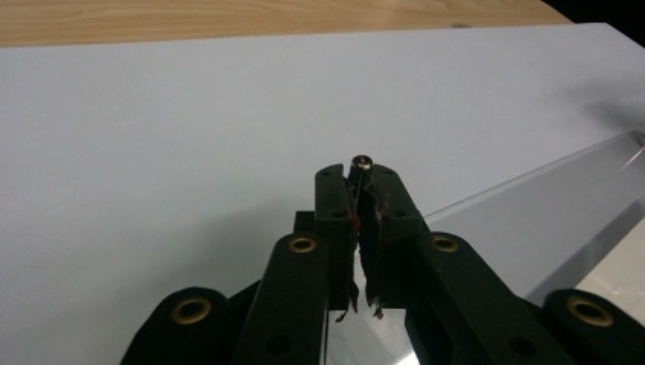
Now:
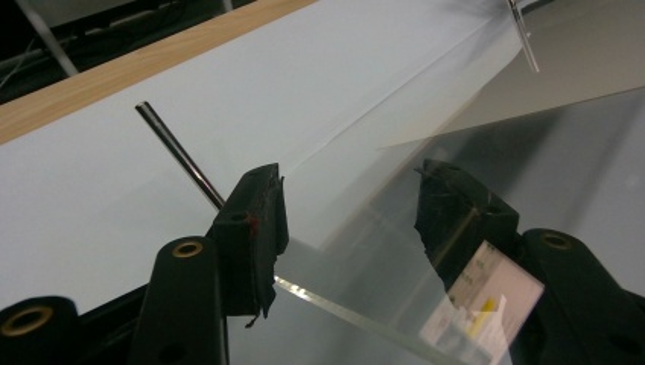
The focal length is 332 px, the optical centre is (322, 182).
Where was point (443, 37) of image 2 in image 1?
[565, 131]
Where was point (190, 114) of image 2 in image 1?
[295, 102]
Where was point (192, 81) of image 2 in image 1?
[303, 62]
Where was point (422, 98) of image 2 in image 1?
[535, 195]
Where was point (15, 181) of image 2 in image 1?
[89, 98]
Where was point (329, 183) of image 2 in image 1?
hidden
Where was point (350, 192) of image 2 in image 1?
hidden
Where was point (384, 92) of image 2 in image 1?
[498, 169]
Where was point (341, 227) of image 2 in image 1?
hidden
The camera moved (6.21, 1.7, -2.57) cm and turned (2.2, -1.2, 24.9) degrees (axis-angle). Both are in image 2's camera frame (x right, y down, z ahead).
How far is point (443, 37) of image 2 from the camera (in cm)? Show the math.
Match in image 1: (565, 131)
Lens distortion: small
Corrected for the turn = (565, 131) rotated by (-2.2, 1.2, -24.9) degrees = (531, 44)
Shift in x = 531 - 443 = 88 px
Pixels from centre = 531 - 322 = 209 px
Depth = (focal length * move right - pixels from centre * move ahead) / shift = (332 * 6.21 - 209 * (-2.57)) / 88 = (2061.72 - (-537.13)) / 88 = 2598.85 / 88 = 29.5 cm
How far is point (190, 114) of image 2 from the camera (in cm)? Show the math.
Match in image 1: (295, 102)
Lens distortion: small
Corrected for the turn = (295, 102) rotated by (-2.2, 1.2, -24.9) degrees = (274, 132)
Shift in x = 274 - 190 = 84 px
Pixels from centre = 274 - 322 = -48 px
Depth = (focal length * move right - pixels from centre * move ahead) / shift = (332 * 6.21 - (-48) * (-2.57)) / 84 = (2061.72 - 123.36) / 84 = 1938.36 / 84 = 23.1 cm
